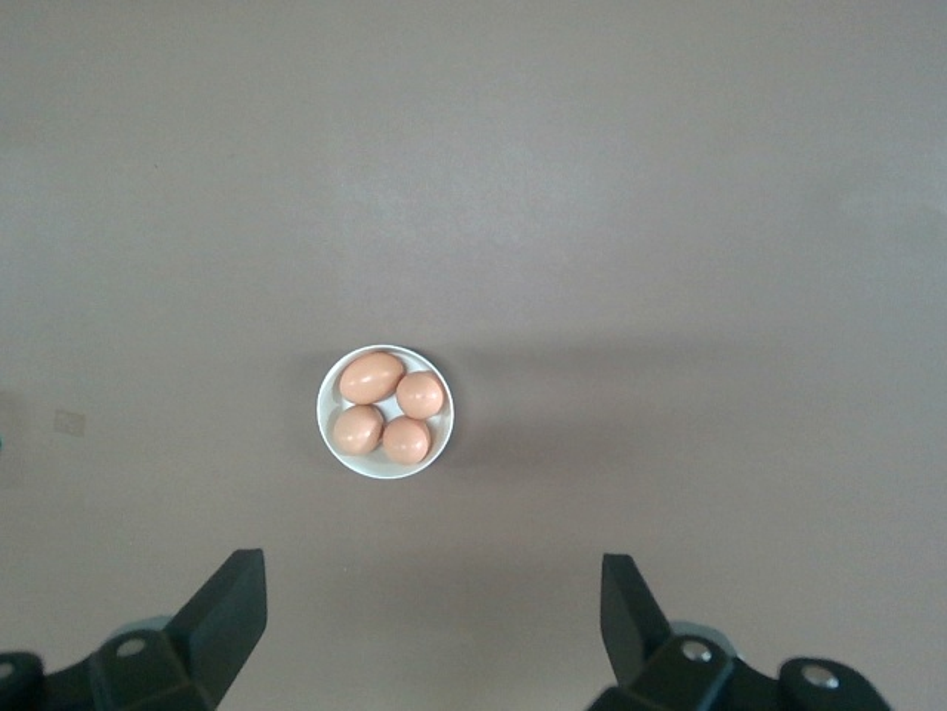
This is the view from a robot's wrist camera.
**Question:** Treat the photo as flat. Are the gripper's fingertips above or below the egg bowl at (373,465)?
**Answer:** Below.

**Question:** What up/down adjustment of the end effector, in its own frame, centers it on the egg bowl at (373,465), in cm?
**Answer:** Down 7.7 cm.

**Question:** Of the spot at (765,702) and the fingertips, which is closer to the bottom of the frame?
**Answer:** The spot at (765,702).

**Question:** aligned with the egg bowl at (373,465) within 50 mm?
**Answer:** Nope.

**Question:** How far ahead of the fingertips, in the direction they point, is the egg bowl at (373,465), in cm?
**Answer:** 34.2 cm.

